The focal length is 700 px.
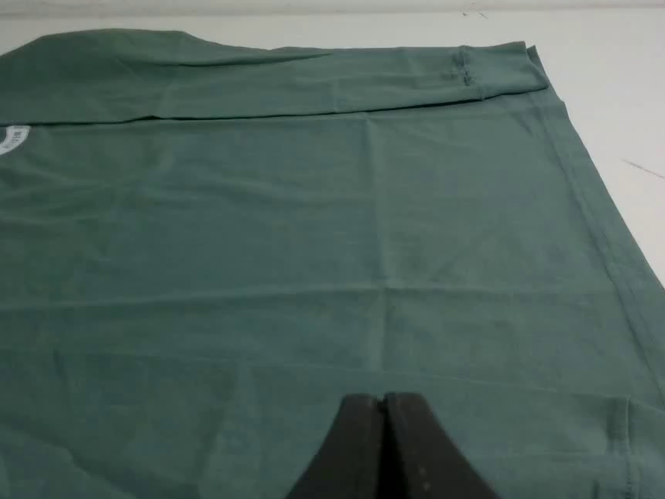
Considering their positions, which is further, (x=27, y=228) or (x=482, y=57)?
(x=482, y=57)

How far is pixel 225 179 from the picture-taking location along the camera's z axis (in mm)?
486

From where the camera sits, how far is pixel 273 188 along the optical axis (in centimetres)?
46.8

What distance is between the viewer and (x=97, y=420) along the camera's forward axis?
0.314 meters

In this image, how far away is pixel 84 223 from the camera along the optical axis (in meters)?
0.452

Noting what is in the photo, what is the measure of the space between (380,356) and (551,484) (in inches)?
3.94

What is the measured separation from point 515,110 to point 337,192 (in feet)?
0.584

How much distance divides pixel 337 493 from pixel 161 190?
1.373 ft

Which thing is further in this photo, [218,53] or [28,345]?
[218,53]

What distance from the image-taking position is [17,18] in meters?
0.843

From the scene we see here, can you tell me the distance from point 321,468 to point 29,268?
0.367 m

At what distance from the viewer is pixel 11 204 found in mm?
472

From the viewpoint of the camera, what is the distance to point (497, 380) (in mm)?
320

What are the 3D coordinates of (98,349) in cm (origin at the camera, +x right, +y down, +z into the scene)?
(-11.3, 4.8, 34.5)

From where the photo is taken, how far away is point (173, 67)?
2.091ft

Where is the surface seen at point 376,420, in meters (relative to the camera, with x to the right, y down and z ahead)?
(0.006, 0.025, 0.103)

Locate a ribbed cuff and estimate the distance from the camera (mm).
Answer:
(625, 443), 286 mm
